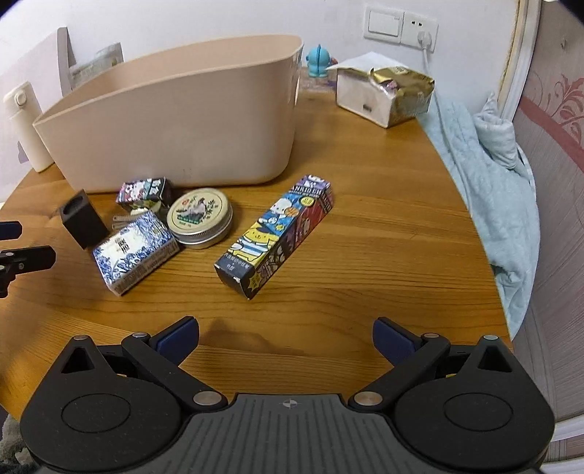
Which sits in front relative to the camera, the point at 490,352 or the point at 192,340? Answer in JSON.
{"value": "point at 490,352"}
Is the point at 490,315 nearer to the point the photo was taken from than the point at 291,159? Answer in JSON.
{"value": true}
Is it more than 17 centimetres from the camera to the point at 113,91? Answer in JSON.
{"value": true}
Estimate depth: the point at 215,275. Answer in cm. A rough figure will do. Answer in JSON.
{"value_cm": 19}
